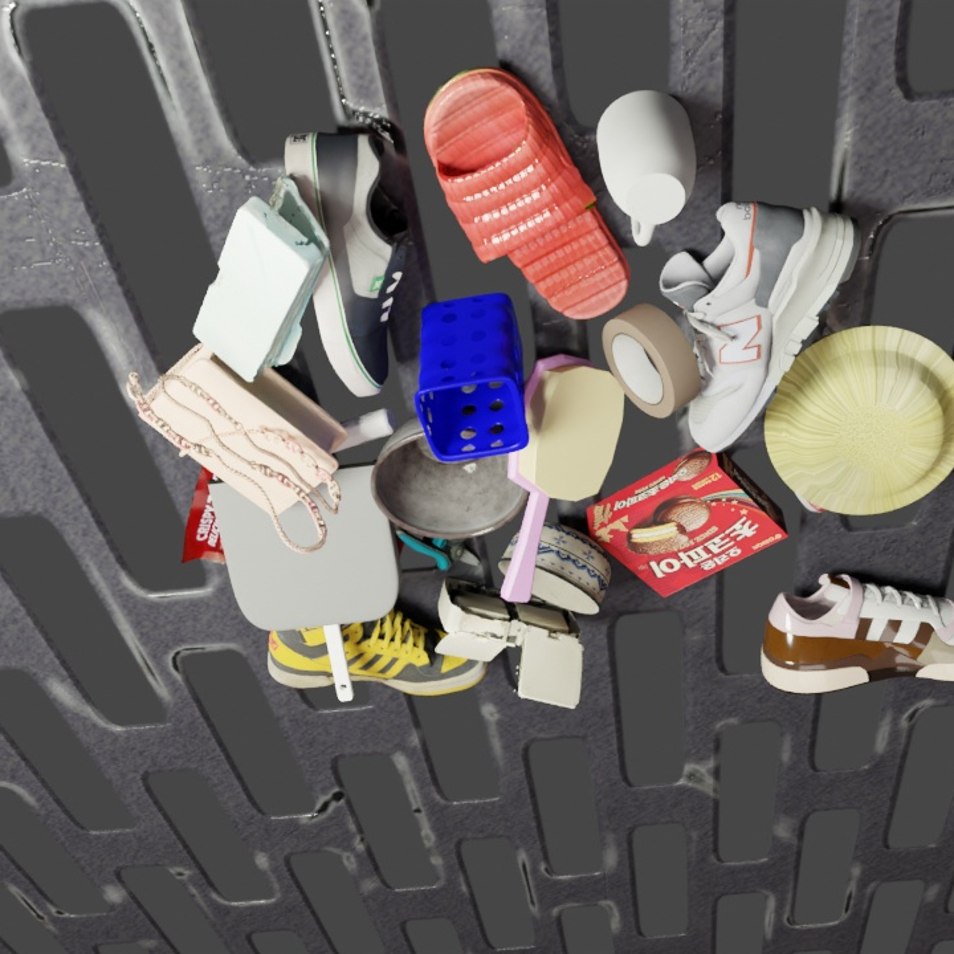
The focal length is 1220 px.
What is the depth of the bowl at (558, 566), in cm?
122.7
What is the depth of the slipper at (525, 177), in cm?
94.4
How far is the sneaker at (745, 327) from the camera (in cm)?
101.4
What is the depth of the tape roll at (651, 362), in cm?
102.1
